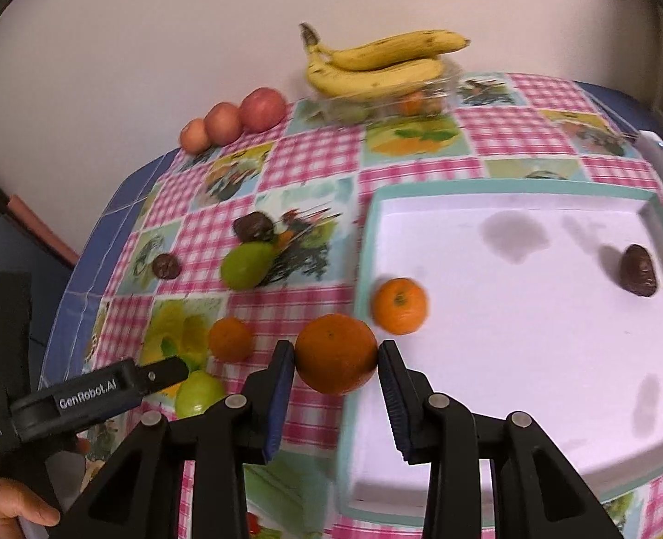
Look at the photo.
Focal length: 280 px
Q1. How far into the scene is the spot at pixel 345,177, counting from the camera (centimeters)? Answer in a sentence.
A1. The spot at pixel 345,177 lies at roughly 27.6 centimeters from the camera.

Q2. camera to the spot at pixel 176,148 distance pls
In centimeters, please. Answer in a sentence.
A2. The depth of the spot at pixel 176,148 is 55.0 centimeters.

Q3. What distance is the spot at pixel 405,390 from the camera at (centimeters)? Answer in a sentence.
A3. In this image, the depth of the spot at pixel 405,390 is roughly 8.0 centimeters.

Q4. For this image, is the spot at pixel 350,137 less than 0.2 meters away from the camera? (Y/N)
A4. N.

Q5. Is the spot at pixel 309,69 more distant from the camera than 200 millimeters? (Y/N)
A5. Y.

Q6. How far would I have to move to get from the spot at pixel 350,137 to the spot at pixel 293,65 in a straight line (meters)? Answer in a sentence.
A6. Measured in 3D, the distance from the spot at pixel 350,137 to the spot at pixel 293,65 is 0.223 meters.

